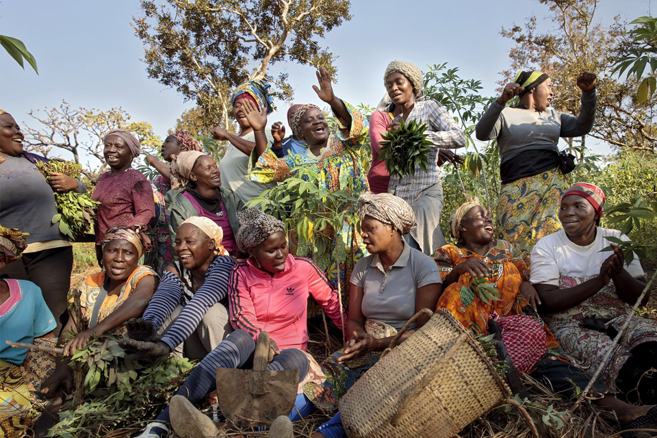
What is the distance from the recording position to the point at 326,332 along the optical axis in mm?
3330

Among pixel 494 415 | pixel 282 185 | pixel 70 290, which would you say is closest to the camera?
pixel 494 415

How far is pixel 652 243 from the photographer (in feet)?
7.86

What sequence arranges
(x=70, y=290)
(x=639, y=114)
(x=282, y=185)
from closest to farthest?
(x=282, y=185), (x=70, y=290), (x=639, y=114)

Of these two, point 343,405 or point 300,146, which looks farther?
point 300,146

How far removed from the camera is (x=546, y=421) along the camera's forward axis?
6.61 ft

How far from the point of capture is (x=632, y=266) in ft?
8.89

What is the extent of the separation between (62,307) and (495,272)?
11.4ft

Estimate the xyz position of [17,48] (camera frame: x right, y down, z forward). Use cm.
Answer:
(-90, -49, 124)

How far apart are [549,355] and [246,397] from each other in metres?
1.82

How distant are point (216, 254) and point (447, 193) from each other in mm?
3664

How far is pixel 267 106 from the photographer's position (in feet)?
15.7

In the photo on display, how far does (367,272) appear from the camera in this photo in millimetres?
2852

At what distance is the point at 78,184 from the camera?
3.87 meters

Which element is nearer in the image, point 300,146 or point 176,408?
point 176,408

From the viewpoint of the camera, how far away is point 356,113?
3779 mm

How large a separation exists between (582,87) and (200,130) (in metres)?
16.1

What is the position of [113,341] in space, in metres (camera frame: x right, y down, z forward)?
(-1.33, 0.76, 2.65)

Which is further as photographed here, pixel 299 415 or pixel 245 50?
pixel 245 50

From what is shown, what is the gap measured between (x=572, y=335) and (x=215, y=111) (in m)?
15.7

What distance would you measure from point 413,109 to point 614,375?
7.46 feet

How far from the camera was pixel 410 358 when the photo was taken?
6.53ft

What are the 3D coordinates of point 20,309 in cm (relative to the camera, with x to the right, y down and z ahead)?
(-210, 62, 291)
